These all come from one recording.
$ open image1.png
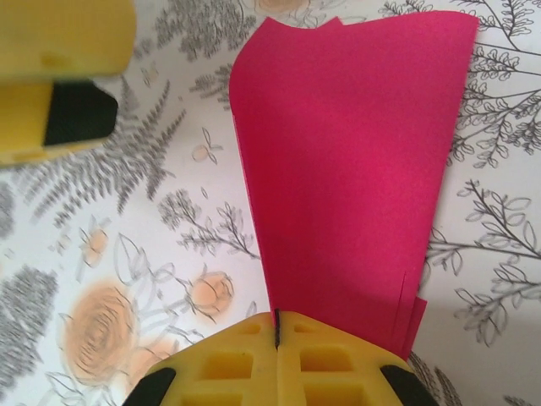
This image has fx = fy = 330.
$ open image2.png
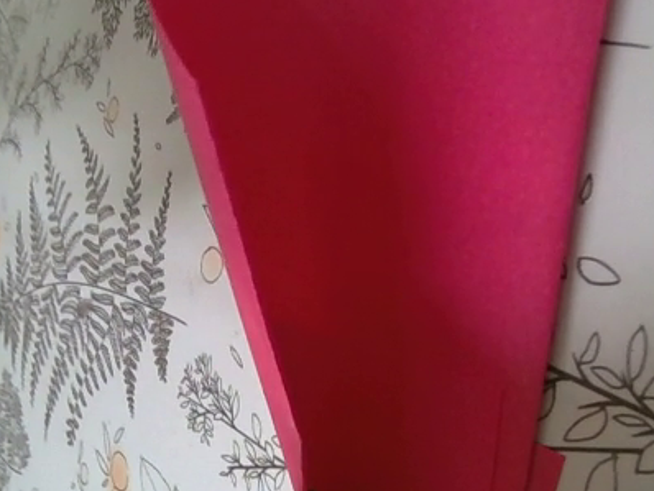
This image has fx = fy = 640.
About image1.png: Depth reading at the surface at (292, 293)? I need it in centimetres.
Its depth is about 11.1 cm.

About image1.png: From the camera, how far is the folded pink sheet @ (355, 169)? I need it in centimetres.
The depth is 11.8 cm.

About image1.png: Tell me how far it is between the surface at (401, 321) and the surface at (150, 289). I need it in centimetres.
Roughly 10.0 cm in a straight line.

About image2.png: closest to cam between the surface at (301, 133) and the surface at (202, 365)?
The surface at (301, 133) sits closer.

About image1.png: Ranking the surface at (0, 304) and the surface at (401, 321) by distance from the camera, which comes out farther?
The surface at (0, 304) is farther.

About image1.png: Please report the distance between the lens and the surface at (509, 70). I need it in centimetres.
Looks like 11.3 cm.

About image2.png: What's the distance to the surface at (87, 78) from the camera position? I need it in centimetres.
20.1 cm from the camera.

